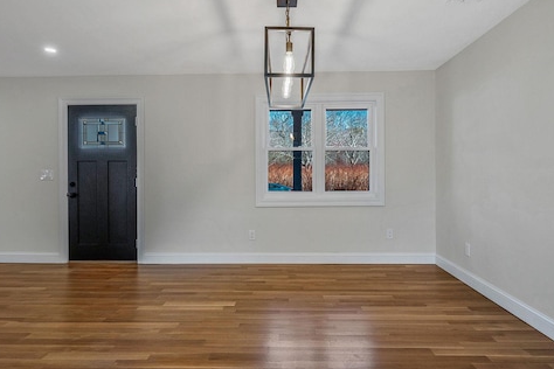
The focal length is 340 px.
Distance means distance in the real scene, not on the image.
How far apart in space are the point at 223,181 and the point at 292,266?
1.38 meters

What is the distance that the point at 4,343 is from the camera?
238 centimetres

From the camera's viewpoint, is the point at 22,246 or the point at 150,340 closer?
the point at 150,340

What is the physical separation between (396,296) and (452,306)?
1.56ft

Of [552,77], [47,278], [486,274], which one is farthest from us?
[47,278]

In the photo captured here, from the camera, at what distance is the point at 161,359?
84.5 inches

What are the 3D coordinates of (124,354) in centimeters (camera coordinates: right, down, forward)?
(-97, 109, 221)

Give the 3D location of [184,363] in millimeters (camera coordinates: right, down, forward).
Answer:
(-560, 1087, 2089)

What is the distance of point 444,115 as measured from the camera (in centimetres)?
396

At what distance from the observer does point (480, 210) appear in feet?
10.6

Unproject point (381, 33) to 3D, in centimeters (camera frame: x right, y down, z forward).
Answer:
(97, -139, 308)

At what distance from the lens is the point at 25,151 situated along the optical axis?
14.8 feet

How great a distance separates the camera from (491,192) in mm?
3066

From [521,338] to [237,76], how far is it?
3.88 metres

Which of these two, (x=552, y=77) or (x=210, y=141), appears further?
(x=210, y=141)

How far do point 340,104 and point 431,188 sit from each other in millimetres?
1587

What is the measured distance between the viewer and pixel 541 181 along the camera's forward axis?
7.98 ft

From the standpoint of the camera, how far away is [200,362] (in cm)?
209

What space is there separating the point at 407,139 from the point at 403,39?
141 centimetres

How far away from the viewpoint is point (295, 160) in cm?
445

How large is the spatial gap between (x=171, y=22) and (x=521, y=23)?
284 centimetres

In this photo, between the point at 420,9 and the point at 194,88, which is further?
the point at 194,88

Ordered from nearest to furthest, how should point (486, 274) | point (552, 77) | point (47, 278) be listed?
point (552, 77), point (486, 274), point (47, 278)
